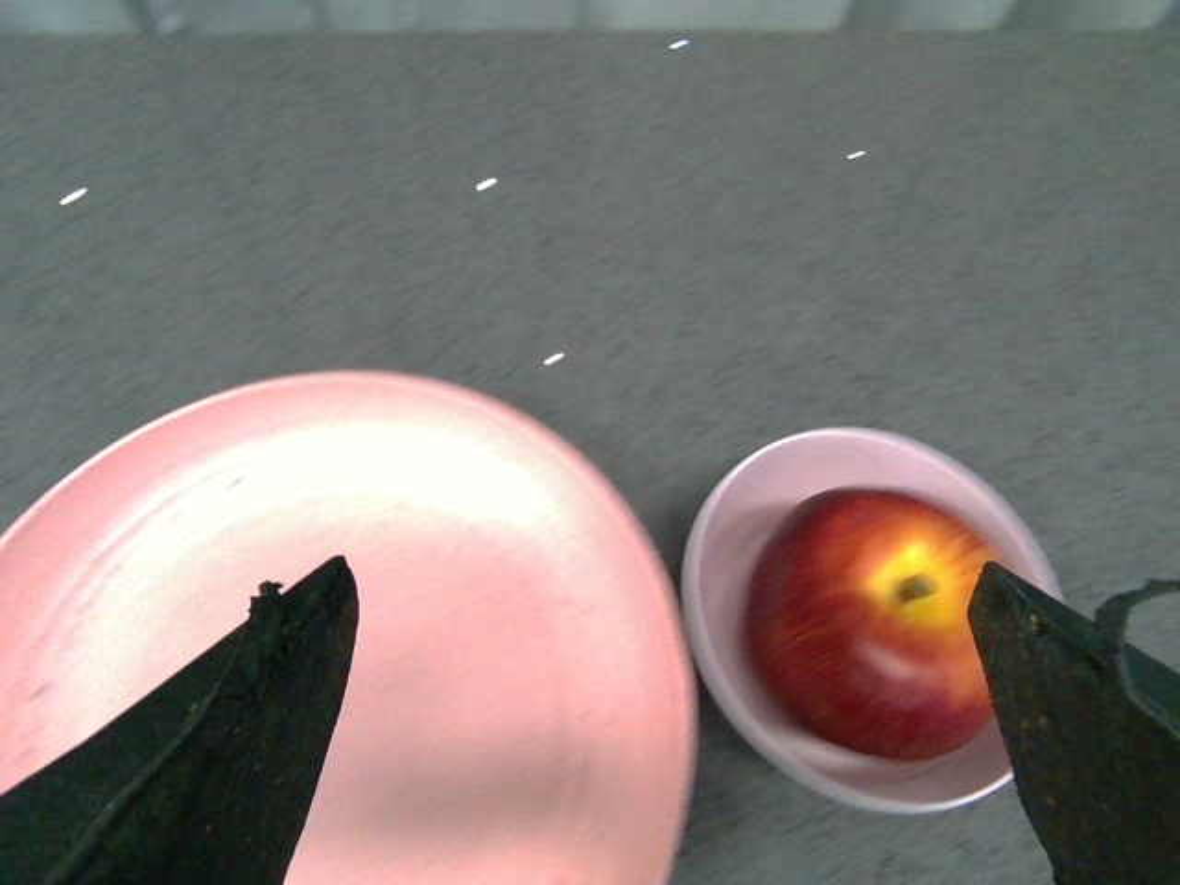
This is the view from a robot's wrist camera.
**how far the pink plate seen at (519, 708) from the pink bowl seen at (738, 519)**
distance from the pink plate seen at (519, 708) to the pink bowl seen at (738, 519) is roughly 0.095 m

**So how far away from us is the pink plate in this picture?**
The camera sees the pink plate at a depth of 0.236 m.

